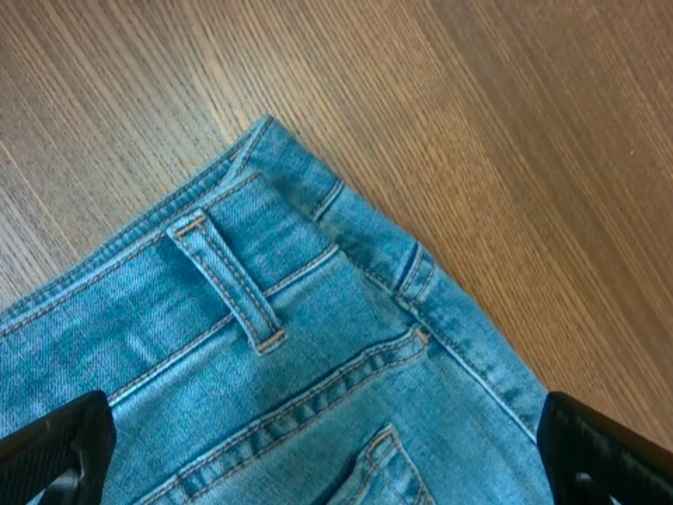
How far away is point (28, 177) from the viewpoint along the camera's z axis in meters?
0.173

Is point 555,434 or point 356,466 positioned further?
point 356,466

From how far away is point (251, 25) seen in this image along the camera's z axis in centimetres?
18.9

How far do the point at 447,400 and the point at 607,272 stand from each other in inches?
3.99

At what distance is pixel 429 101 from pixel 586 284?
11.4 cm

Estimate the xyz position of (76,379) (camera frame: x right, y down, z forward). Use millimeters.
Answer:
(-99, 48, 171)

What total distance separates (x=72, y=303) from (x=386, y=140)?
0.143 metres

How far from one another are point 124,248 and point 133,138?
0.147 ft

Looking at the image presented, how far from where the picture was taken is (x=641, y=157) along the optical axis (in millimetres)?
223

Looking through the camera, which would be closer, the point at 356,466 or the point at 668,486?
the point at 668,486

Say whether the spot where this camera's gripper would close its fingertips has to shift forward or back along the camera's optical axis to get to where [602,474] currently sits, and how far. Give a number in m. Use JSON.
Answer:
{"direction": "back", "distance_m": 0.020}

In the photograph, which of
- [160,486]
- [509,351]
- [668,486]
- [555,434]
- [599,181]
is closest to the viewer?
[668,486]

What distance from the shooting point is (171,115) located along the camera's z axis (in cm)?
18.3

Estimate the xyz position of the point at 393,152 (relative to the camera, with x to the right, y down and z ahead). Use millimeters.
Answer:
(25, -44, 200)

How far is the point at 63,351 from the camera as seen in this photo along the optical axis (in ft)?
0.561

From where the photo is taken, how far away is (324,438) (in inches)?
7.20

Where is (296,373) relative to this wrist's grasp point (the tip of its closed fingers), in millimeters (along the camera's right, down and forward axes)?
(-14, 14, 85)

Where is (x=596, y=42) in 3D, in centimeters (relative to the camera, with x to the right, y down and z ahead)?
(12.5, -10.1, 21.9)

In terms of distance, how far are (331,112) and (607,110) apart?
13.6cm

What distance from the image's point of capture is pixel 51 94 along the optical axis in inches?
6.89

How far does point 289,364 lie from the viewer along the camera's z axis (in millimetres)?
179

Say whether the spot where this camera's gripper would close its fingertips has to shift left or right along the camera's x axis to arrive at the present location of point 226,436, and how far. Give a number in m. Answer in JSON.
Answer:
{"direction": "left", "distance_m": 0.040}

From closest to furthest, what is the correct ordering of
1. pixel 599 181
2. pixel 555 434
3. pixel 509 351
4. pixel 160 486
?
pixel 555 434 → pixel 160 486 → pixel 509 351 → pixel 599 181

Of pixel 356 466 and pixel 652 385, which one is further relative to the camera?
pixel 652 385

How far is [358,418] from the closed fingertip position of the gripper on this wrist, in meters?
0.098

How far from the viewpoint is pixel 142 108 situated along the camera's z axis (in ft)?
0.594
